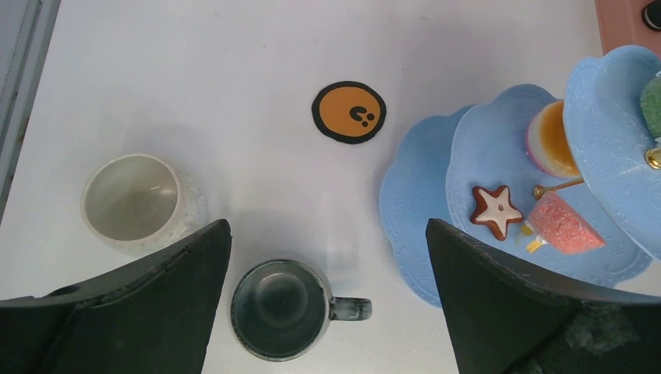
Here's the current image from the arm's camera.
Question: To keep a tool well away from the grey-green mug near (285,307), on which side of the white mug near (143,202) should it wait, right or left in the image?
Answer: left

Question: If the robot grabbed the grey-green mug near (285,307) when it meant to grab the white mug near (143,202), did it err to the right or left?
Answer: right

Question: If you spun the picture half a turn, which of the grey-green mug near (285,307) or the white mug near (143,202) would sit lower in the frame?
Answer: the white mug

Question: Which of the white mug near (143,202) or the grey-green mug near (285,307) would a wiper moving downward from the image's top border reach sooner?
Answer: the white mug

